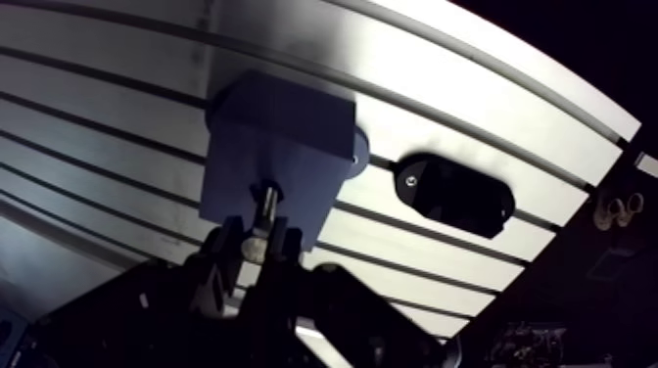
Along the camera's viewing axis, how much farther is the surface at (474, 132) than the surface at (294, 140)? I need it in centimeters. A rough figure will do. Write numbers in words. Seven centimetres.
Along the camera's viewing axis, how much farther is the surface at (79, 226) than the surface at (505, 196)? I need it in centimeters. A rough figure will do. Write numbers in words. Ten centimetres.
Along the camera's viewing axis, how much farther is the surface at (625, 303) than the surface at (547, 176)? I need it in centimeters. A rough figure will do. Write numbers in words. One hundred sixty-four centimetres.
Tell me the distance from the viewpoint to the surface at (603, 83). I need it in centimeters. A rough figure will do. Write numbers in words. Twenty-one centimetres.
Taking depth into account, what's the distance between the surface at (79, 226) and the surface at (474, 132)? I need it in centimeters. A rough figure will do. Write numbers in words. Forty-one centimetres.
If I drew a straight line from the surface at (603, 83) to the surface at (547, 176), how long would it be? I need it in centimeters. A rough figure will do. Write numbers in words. Nine centimetres.
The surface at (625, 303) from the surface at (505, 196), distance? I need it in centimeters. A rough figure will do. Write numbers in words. Two hundred sixty-five centimetres.
